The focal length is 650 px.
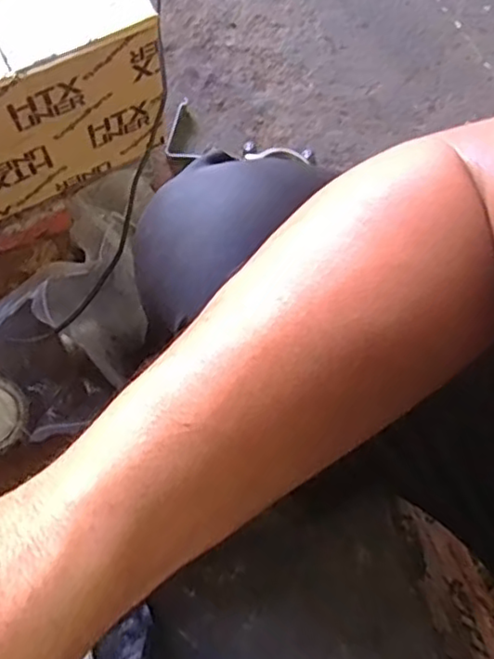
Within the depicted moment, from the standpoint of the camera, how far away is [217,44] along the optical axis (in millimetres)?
823

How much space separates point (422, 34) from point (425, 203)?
2.363 ft

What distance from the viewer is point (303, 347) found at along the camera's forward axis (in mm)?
219

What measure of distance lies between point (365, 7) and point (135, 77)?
1.705ft

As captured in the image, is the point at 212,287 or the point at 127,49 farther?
the point at 127,49

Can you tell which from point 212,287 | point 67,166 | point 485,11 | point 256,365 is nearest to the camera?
point 256,365

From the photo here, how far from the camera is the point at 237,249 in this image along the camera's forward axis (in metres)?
0.298

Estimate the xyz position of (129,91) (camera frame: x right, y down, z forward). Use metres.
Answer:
(-0.095, -0.193, 0.492)

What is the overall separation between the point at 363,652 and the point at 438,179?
23.27 inches

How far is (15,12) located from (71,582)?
0.394 meters

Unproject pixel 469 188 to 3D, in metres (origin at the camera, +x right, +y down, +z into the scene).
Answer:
(0.086, -0.056, 0.250)

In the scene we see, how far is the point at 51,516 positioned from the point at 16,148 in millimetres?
392

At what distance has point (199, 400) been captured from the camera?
0.654ft

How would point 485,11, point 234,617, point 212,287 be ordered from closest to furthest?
point 212,287 → point 234,617 → point 485,11

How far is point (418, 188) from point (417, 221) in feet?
0.053

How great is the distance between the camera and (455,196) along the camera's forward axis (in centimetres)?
24.8

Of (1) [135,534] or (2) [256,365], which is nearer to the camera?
(1) [135,534]

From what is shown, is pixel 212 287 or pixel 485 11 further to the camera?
pixel 485 11

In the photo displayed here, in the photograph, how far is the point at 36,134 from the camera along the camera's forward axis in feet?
1.582

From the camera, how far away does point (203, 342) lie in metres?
0.215

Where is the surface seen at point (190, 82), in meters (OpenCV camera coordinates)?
(-0.074, -0.327, 0.805)

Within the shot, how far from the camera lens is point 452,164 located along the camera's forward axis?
255mm

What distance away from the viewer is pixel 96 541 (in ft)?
0.571
